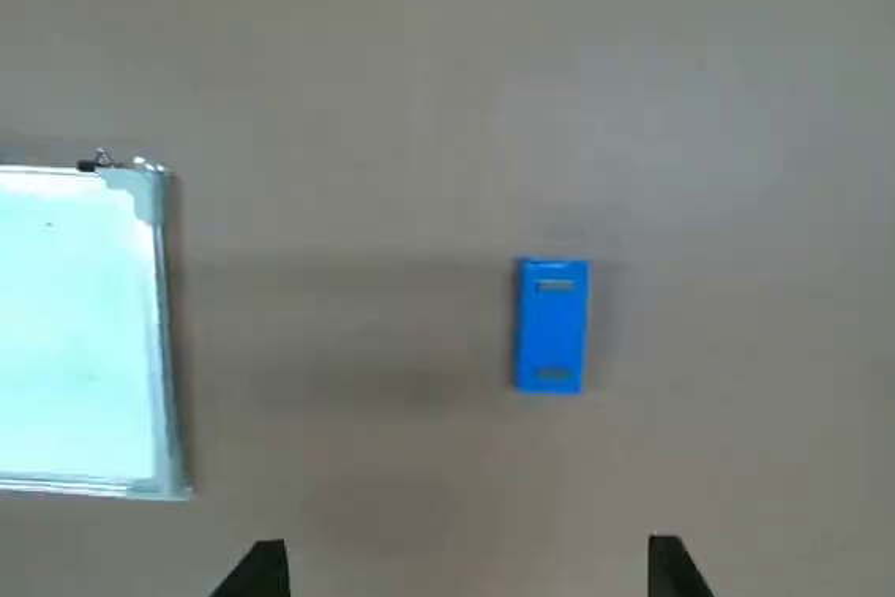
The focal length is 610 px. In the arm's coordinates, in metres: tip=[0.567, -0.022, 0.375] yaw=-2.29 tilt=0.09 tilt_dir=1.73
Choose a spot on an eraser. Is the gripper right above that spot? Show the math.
Eraser: at (551, 326)
Going straight down, the gripper lands at: (521, 319)
Error right in the image ≈ 0.024 m
Error up in the image ≈ -0.005 m
Image right, in the arm's axes = (cos(yaw), sin(yaw)) = (cos(-2.29), sin(-2.29)) = (-0.659, -0.752)
Image up, in the arm's axes = (-sin(yaw), cos(yaw)) = (0.752, -0.659)
Move = error right × image right + error up × image up = 0.024 × (-0.659, -0.752) + (-0.005) × (0.752, -0.659) = (-0.020, -0.015) m
Target = tip + move = (0.567, -0.022) + (-0.020, -0.015) = (0.547, -0.037) m
Distance to move = √((-0.020)² + (-0.015)²) = 0.025 m
Lined up (within 0.02 m)? 0.025 ≥ 0.02, so no
